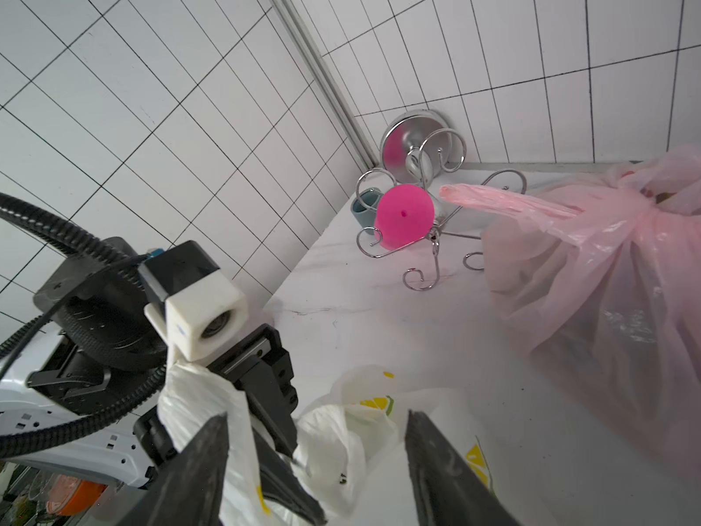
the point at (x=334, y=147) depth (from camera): 0.847 m
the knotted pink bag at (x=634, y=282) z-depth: 0.230 m
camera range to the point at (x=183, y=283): 0.128 m
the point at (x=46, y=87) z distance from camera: 0.438 m
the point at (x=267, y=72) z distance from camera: 0.679 m
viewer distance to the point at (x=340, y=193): 0.894 m
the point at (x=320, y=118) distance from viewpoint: 0.798 m
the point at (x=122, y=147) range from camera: 0.528 m
